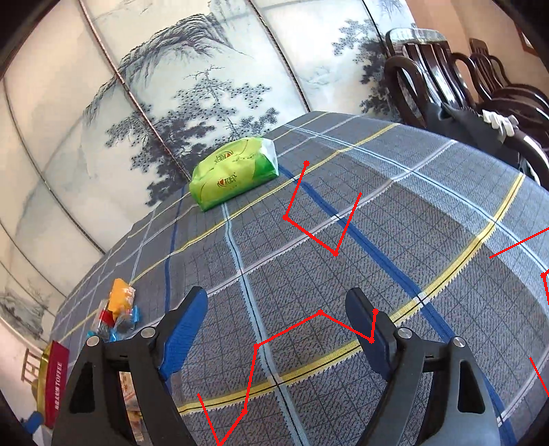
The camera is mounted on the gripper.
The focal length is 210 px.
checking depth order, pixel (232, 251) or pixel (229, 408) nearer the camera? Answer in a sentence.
That's pixel (229, 408).
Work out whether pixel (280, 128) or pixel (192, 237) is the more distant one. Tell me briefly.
Probably pixel (280, 128).
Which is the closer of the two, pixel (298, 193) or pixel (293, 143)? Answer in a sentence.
Pixel (298, 193) is closer to the camera.
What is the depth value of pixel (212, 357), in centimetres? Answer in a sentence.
The depth is 14.1 cm.
